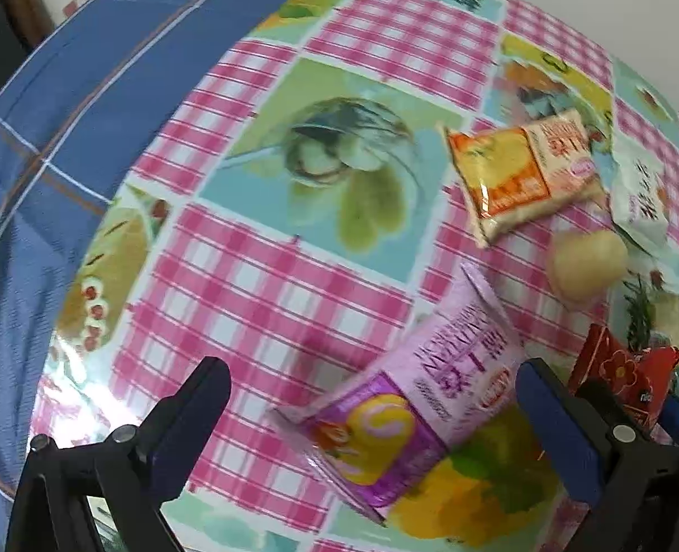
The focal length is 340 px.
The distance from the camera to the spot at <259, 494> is 130 mm.
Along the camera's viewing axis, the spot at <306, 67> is 189 mm out.
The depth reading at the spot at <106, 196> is 161 mm.
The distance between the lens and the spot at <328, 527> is 127 mm.
